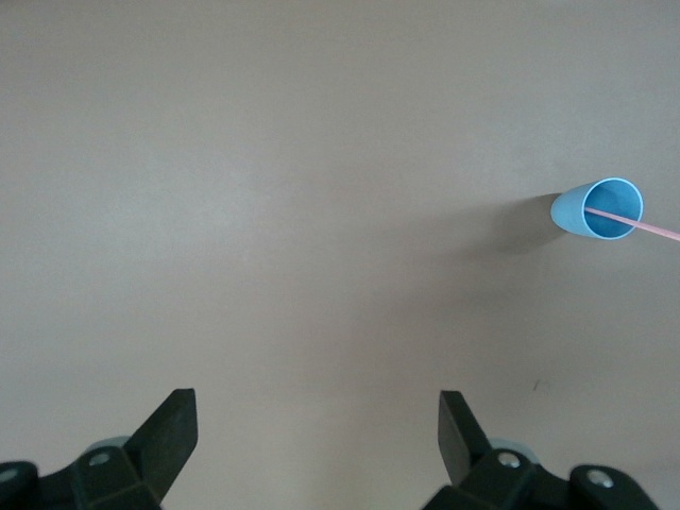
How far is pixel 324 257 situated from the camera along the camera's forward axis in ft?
2.051

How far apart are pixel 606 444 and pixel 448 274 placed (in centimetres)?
38.3

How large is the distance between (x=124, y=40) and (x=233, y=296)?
405 millimetres

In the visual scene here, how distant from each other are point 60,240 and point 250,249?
29.1 cm

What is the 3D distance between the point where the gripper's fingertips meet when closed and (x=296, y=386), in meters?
0.505

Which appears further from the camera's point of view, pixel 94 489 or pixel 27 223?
pixel 27 223

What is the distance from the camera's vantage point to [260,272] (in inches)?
24.70

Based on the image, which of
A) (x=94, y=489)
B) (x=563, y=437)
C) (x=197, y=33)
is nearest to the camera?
(x=94, y=489)

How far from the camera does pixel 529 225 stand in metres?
0.621

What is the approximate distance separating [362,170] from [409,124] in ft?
0.314

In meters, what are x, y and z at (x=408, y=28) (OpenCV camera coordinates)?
(0.094, -0.335, 0.592)

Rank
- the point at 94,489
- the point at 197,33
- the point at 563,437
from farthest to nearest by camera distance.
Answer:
the point at 563,437 > the point at 197,33 > the point at 94,489

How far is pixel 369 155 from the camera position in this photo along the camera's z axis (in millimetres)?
610

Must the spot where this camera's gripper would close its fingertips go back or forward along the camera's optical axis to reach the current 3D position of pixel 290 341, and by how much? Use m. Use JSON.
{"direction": "forward", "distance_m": 0.475}

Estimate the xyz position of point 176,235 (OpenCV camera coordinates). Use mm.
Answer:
(-252, -37, 621)

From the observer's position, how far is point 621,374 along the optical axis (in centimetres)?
64.6

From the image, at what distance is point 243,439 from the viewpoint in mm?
656

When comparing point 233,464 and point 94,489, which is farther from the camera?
point 233,464

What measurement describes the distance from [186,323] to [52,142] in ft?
1.093

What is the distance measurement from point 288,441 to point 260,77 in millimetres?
561

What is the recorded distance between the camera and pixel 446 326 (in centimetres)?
63.7

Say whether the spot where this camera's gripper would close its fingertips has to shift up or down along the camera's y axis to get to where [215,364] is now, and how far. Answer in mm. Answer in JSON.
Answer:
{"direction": "down", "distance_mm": 103}

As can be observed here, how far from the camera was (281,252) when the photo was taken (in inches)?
24.57

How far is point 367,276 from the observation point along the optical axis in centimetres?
62.9

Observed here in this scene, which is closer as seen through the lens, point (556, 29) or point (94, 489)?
point (94, 489)

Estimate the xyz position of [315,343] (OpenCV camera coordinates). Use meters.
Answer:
(-0.044, 0.130, 0.640)

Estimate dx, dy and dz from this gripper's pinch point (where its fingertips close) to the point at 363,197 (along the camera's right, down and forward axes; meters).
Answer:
(0.041, -0.156, 0.452)
